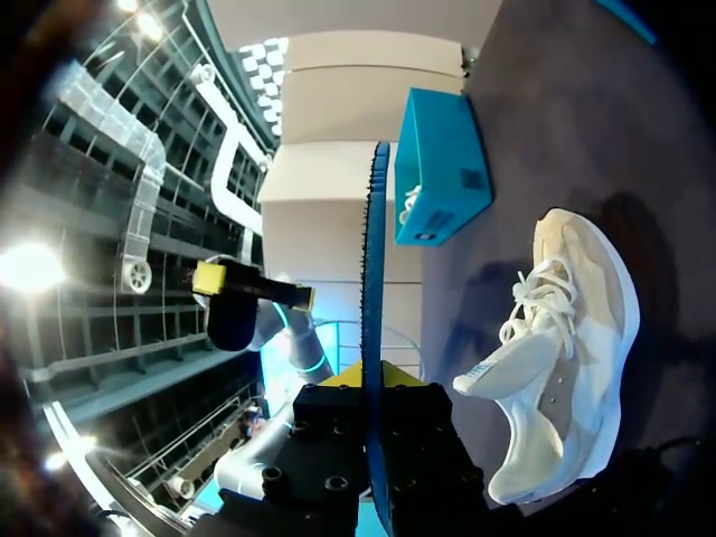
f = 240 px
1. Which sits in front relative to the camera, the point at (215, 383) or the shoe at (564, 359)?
the shoe at (564, 359)
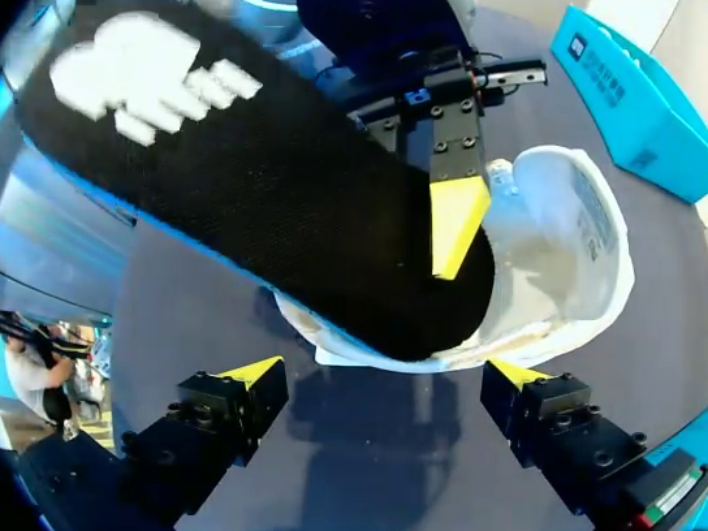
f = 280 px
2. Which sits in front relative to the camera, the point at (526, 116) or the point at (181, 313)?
the point at (181, 313)
